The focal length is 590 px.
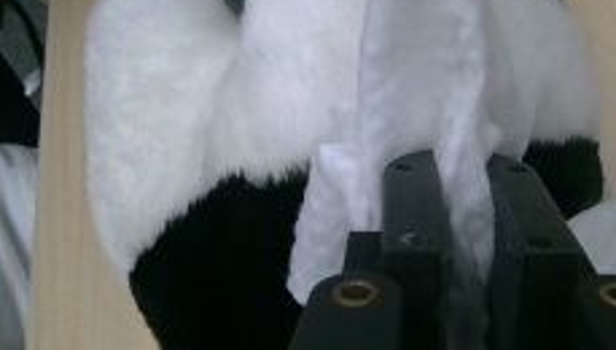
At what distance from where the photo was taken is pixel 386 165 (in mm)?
96

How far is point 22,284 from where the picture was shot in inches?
13.69

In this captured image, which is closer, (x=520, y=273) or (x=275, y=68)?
(x=520, y=273)

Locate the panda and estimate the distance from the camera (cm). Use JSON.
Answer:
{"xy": [176, 103], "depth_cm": 15.5}

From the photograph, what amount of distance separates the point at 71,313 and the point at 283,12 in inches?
6.83

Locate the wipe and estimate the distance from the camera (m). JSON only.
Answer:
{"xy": [418, 52], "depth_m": 0.095}

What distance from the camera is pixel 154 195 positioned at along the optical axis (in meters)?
0.153

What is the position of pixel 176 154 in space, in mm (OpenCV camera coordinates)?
(-32, -5, 152)

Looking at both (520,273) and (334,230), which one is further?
(334,230)

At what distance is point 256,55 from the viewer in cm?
12.3

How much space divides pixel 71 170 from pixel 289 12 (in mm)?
184

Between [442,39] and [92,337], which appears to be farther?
[92,337]

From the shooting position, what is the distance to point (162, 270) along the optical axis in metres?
0.149

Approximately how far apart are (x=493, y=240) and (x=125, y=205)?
0.103m

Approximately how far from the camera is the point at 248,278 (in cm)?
13.7

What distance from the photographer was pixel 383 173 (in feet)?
0.304

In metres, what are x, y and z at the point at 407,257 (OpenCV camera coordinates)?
(0.012, 0.010, 0.072)

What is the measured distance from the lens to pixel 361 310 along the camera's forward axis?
65 mm

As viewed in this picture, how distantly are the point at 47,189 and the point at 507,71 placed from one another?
21.7 cm
